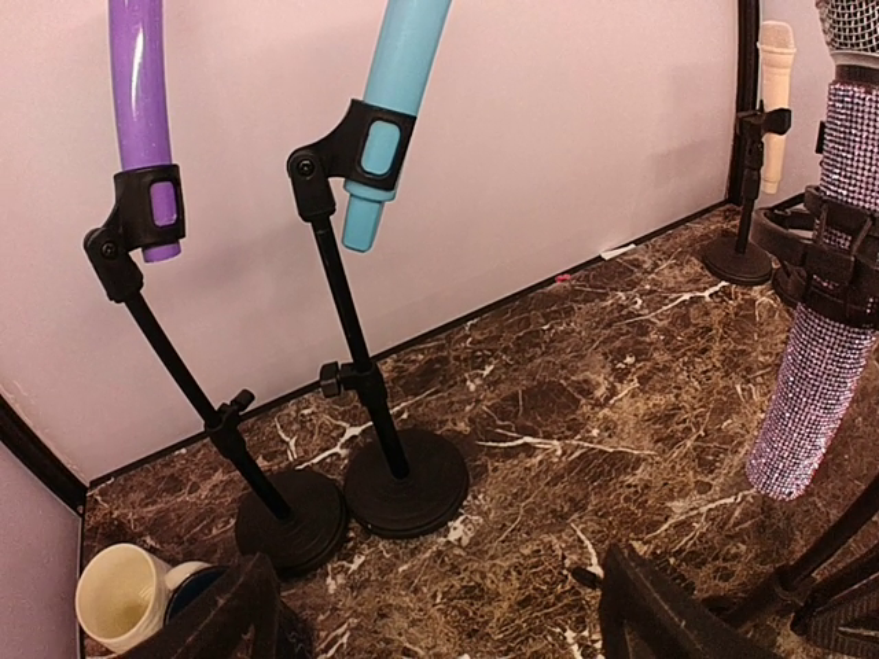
Should the gripper go down or up in the frame to narrow its gap to the cream mug at pixel x=127, y=586? -> down
Keeping the cream mug at pixel x=127, y=586 where it is, which way must the tripod stand at pixel x=291, y=518 be moved to reach it, right or left? -> left
For a robot that picked up the tripod stand at pixel x=291, y=518, which way would it carry it to reach the glittery microphone at pixel x=831, y=339, left or right in the frame? -> right
